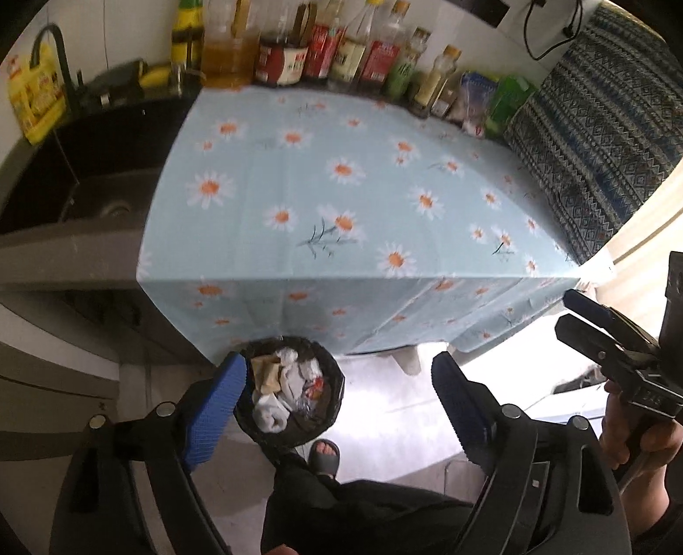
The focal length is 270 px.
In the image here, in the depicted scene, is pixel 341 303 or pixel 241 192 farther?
pixel 341 303

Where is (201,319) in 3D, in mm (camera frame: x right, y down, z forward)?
(-203, 59, 353)

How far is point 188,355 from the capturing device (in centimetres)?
82.9

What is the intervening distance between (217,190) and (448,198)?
13.80 inches

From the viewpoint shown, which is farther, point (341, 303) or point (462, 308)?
point (462, 308)

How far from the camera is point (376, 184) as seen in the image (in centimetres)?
37.4

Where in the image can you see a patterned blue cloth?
(602, 136)

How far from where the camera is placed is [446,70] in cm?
41.7

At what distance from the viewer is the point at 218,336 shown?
0.447 m

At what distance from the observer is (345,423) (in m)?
1.017

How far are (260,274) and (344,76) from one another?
0.463 m

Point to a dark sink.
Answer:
(76,185)

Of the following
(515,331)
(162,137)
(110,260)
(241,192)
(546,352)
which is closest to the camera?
(110,260)

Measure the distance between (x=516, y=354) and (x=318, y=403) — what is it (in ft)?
4.689

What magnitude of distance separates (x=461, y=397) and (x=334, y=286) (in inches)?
9.38

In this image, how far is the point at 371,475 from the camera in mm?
940

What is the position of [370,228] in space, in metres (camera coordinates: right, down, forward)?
(0.036, -0.061, 0.333)

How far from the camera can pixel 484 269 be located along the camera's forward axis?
0.366 metres

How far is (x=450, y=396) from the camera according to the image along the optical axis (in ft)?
0.287
